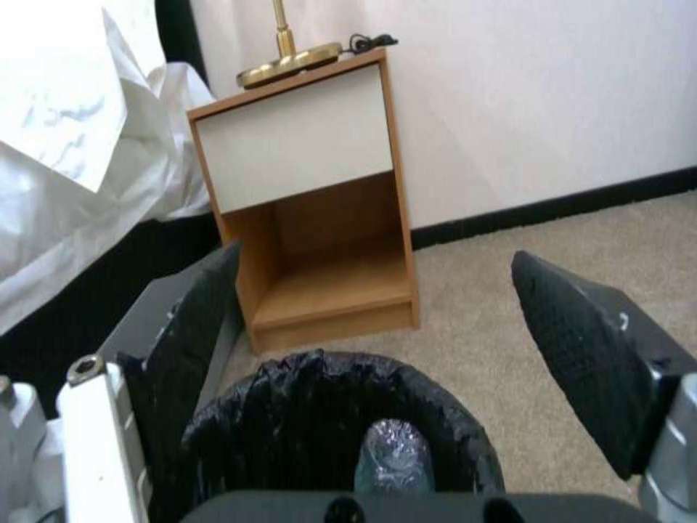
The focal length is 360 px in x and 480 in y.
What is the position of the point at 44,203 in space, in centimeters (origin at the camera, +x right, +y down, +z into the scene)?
(-35.8, -5.0, 41.1)

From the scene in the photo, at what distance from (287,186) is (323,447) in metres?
0.460

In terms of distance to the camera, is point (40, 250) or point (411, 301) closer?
point (40, 250)

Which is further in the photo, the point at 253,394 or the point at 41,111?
the point at 41,111

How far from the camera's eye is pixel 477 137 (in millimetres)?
932

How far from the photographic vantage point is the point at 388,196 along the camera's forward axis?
100.8 centimetres

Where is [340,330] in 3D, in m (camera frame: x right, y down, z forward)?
(-0.015, 0.121, 0.808)

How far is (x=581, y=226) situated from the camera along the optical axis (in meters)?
0.926

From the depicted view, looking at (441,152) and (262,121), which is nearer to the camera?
(262,121)

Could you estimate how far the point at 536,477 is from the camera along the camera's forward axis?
476 millimetres

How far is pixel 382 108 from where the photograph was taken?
2.081 ft

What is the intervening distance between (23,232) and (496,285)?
0.840 meters

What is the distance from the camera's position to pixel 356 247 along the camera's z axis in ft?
3.298

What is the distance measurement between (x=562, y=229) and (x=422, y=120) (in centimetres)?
43.4

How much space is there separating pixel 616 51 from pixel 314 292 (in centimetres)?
83.8

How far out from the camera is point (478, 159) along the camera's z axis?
0.951 m

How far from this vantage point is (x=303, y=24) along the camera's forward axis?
88.5 centimetres
